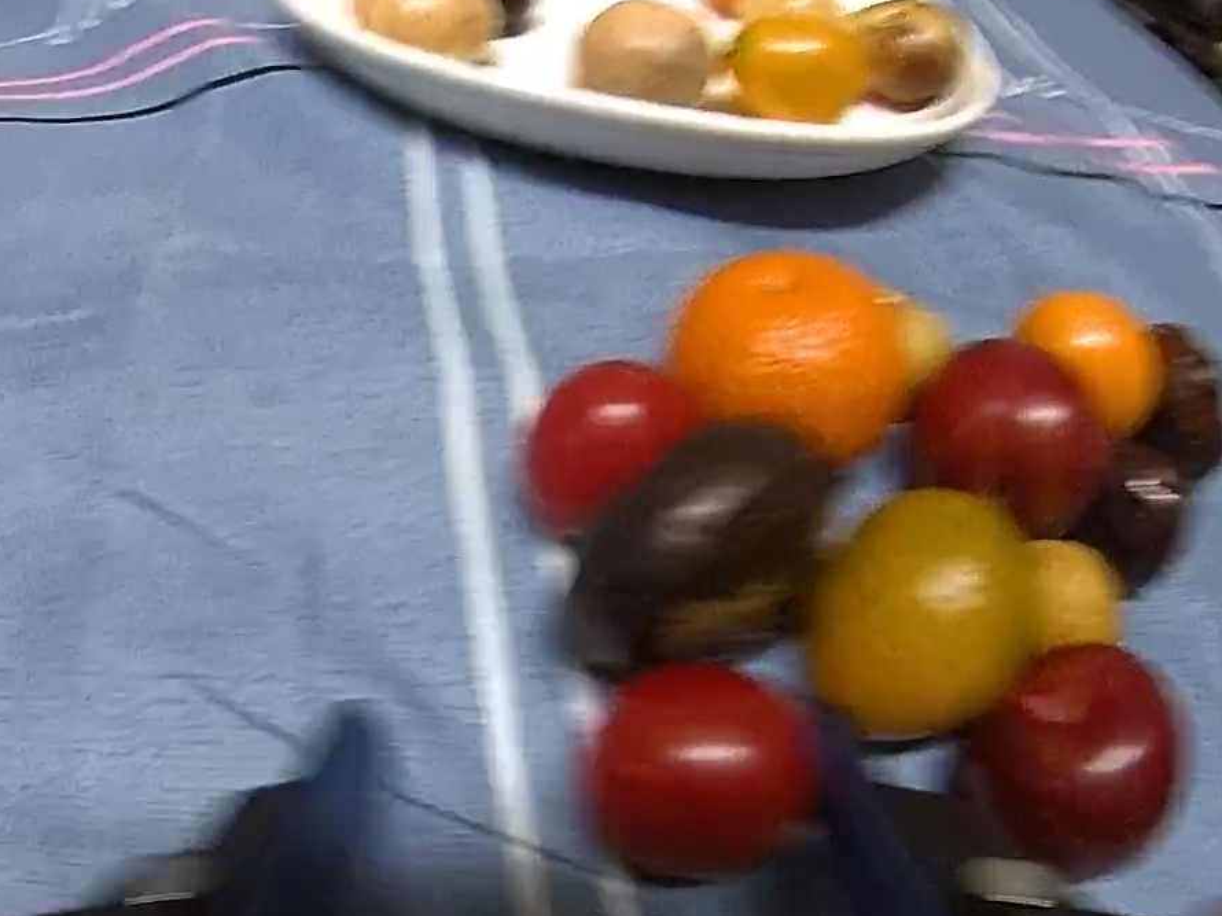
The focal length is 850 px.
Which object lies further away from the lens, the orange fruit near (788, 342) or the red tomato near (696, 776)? The orange fruit, by depth.
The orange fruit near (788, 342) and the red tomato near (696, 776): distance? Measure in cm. Best guess: 7.5cm.
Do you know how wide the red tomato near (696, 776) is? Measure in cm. I'd put it at 3.1cm.
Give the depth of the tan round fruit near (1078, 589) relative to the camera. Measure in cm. It's 13.2cm away.
